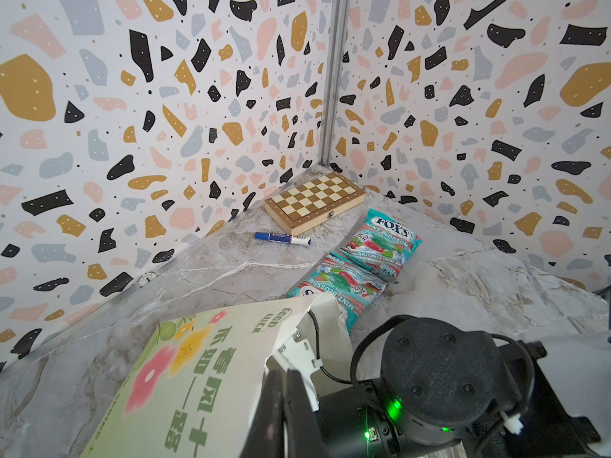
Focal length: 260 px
point (521, 16) distance from viewpoint:
49.9cm.
depth reading for point (44, 234):
35.6cm.
point (134, 72) distance from viewpoint:
36.9cm.
point (37, 278) z distance from camera:
37.0cm.
point (470, 284) z distance from camera:
54.6cm.
